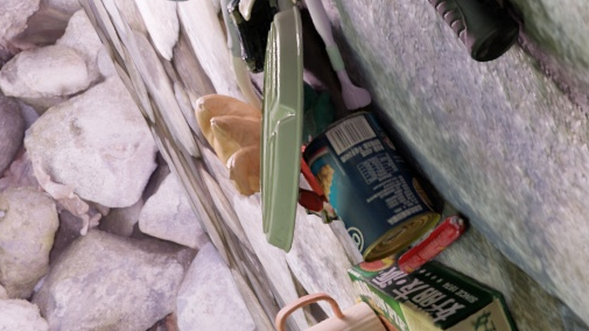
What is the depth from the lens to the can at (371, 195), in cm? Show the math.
Edge pixels: (332, 123), (408, 248)
Actual size across the view ≈ 12.6 cm
Apparent size = √((408 - 332)² + (248 - 123)²) = 146 px
Focal length ≈ 1070 px
Distance from the camera = focal length × actual size / apparent size = 1070 × 12.6 / 146 = 92.3 cm
